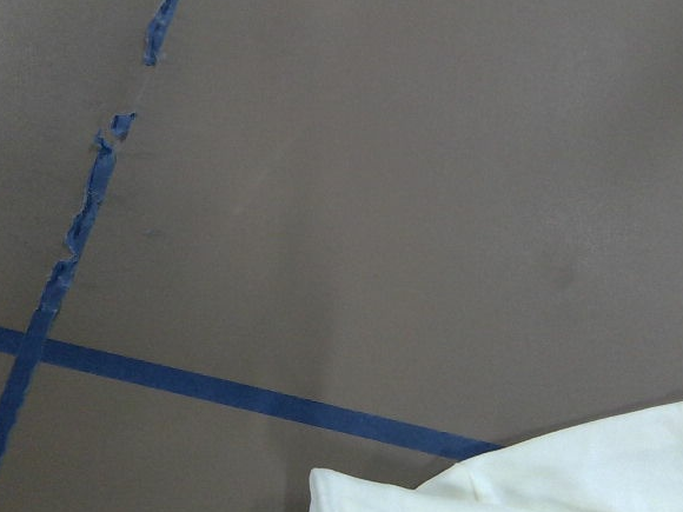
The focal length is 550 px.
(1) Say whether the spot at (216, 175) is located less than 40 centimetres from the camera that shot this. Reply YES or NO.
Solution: YES
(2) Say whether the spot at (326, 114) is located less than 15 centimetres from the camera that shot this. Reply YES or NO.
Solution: NO
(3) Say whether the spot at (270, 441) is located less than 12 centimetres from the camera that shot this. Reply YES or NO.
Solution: NO
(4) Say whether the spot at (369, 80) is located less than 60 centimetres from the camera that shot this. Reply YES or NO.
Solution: YES
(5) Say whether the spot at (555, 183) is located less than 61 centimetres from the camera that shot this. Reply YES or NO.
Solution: YES
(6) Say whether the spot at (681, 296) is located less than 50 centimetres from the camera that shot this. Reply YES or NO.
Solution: YES
